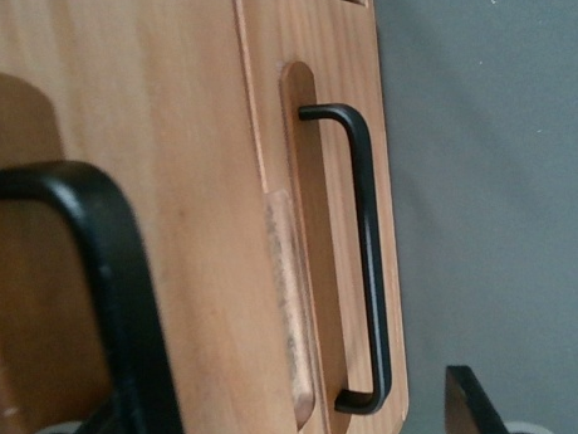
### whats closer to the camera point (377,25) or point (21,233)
Point (21,233).

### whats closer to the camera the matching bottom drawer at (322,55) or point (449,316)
The matching bottom drawer at (322,55).

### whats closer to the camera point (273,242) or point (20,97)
Point (20,97).

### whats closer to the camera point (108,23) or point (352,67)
Point (108,23).

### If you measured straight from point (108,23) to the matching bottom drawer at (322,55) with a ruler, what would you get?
0.146 m.

